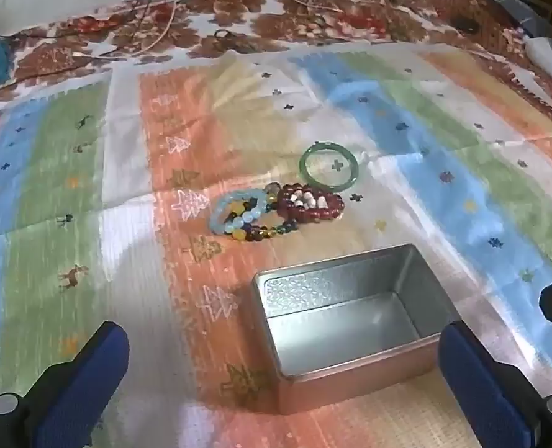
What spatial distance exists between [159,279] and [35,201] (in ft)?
0.733

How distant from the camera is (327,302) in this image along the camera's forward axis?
13.08 inches

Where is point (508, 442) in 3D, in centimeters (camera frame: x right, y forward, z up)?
(5.0, 6.2, -4.8)

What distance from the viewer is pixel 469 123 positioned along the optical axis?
1.987 feet

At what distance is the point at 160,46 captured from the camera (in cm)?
77.2

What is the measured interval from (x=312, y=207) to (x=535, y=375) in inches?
11.57

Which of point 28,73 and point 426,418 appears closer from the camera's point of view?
point 426,418

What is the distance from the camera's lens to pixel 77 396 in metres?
0.078

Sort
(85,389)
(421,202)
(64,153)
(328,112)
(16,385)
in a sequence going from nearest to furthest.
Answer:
(85,389) → (16,385) → (421,202) → (64,153) → (328,112)

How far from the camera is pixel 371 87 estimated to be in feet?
2.139

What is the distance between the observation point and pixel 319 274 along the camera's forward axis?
0.303 m

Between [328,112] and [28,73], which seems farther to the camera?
[28,73]

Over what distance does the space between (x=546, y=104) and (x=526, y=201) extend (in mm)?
482

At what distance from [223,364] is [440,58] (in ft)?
2.887

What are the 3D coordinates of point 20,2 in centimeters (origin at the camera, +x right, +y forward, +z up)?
(-72.8, 76.4, 62.4)

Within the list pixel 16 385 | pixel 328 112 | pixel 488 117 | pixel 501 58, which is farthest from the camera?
pixel 501 58

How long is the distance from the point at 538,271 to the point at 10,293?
586mm

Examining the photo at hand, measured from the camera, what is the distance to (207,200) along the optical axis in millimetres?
432

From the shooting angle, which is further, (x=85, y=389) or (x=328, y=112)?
(x=328, y=112)

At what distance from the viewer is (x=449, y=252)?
38.1 cm

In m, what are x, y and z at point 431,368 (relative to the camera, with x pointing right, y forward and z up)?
(0.130, 0.285, -0.122)

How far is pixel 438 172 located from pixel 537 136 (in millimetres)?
327

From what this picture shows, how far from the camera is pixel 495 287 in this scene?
1.157 feet
